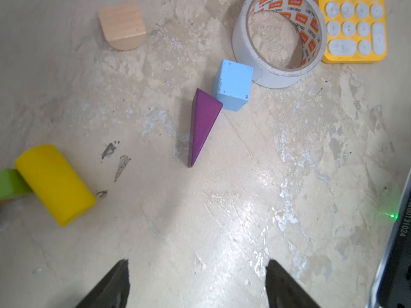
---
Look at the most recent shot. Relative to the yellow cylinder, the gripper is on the right.
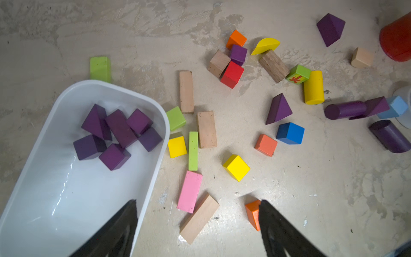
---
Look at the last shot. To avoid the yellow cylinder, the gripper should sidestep left.
